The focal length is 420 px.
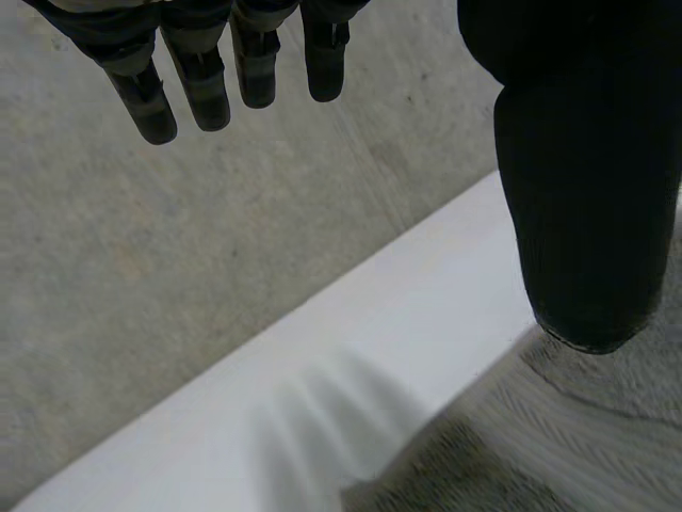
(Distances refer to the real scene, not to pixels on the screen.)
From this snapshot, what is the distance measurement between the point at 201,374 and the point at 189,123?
0.29 m

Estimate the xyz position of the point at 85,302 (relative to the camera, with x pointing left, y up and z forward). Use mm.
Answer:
(277, -46, 449)

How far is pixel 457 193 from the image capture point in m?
0.61

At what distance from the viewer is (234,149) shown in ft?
1.62

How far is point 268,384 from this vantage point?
1.211ft

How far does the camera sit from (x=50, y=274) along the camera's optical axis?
436 millimetres

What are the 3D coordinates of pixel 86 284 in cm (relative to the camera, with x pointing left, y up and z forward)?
(27.5, -2.7, 44.8)

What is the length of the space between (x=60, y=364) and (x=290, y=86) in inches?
16.05

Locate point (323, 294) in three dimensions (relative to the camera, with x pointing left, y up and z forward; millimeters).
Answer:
(23, -44, 522)

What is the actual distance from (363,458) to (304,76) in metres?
0.45

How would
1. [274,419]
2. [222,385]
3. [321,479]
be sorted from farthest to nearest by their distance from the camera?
[222,385], [274,419], [321,479]

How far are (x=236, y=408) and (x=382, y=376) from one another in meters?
0.15

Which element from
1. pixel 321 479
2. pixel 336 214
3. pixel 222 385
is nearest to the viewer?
pixel 321 479

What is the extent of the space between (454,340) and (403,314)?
0.08 metres

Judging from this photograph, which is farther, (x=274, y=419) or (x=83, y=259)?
(x=83, y=259)

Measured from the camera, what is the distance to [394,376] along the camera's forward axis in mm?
280

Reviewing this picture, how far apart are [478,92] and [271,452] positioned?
0.56 metres

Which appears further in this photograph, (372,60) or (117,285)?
(372,60)

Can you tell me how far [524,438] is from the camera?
18.7 centimetres

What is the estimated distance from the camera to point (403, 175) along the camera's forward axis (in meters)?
0.57

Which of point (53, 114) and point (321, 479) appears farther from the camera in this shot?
point (53, 114)

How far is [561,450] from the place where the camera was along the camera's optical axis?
174 millimetres

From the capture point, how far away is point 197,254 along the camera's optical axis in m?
0.49
